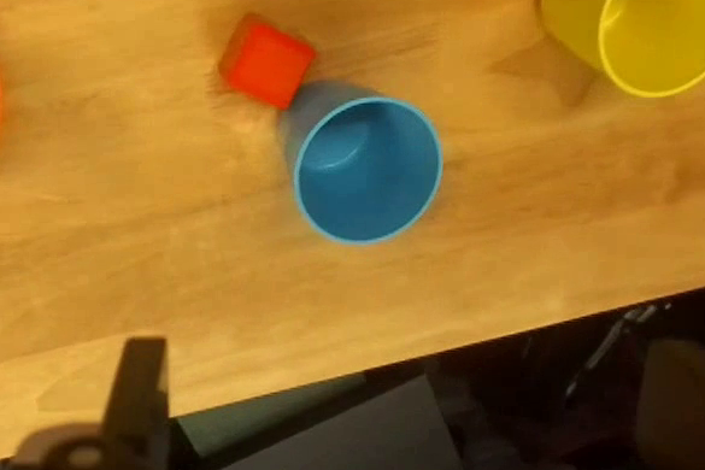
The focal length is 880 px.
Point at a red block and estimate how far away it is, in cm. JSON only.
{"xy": [265, 60], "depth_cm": 46.8}
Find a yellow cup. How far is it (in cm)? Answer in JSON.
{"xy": [641, 4], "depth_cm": 50.3}
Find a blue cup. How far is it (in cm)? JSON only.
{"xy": [362, 142], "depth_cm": 52.5}
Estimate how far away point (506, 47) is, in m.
0.520
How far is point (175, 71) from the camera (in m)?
0.491
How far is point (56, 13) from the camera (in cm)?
46.8
